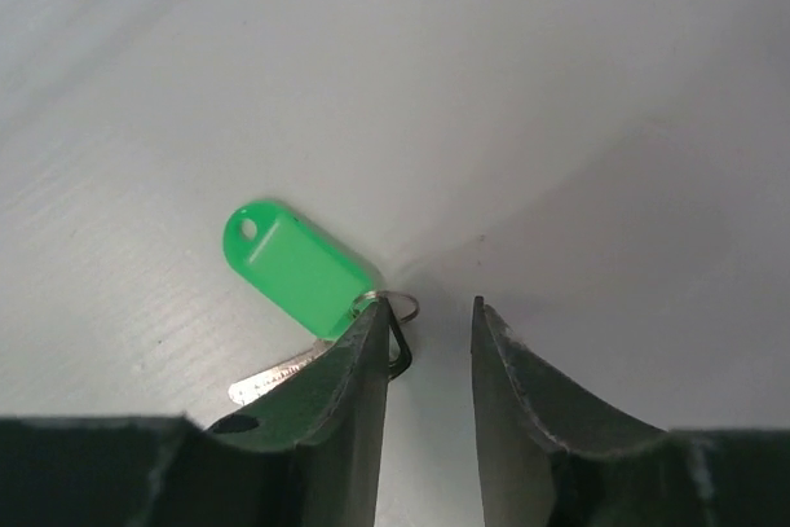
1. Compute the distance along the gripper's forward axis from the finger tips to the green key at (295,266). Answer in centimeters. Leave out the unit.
1.4
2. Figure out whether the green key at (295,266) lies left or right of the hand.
left
